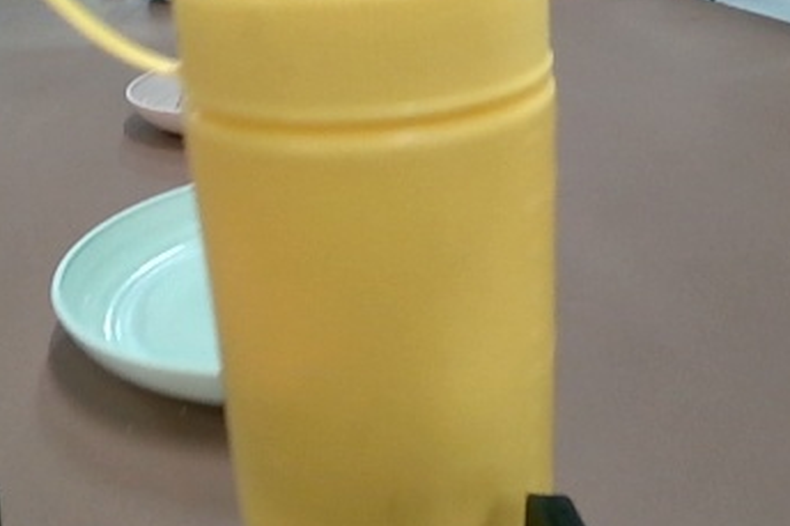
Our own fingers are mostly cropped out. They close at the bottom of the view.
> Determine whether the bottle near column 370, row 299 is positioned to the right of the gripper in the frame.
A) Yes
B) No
A
